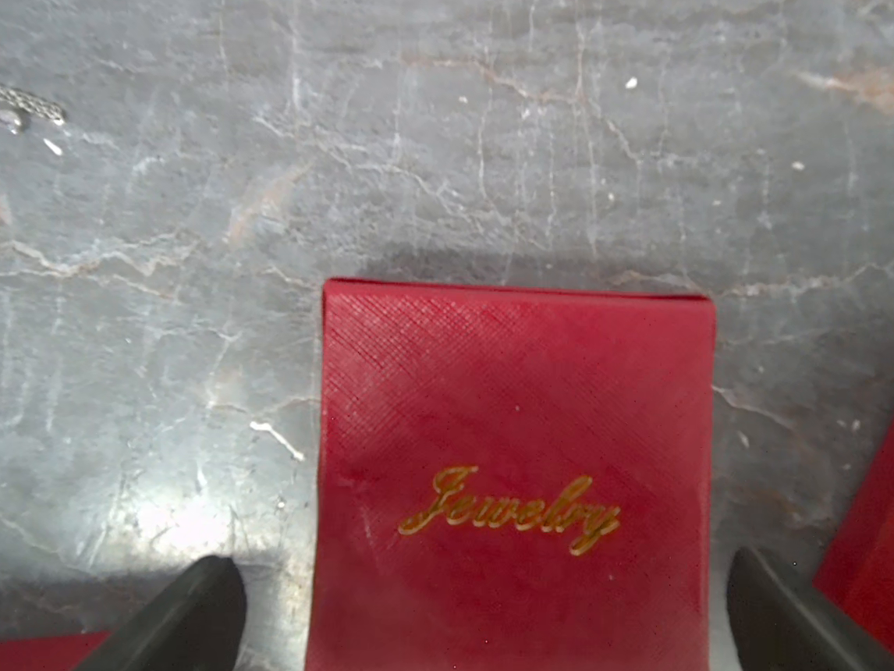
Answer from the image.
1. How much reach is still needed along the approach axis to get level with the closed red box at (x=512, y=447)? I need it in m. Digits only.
0.018
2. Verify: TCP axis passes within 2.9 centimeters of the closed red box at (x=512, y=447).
Yes.
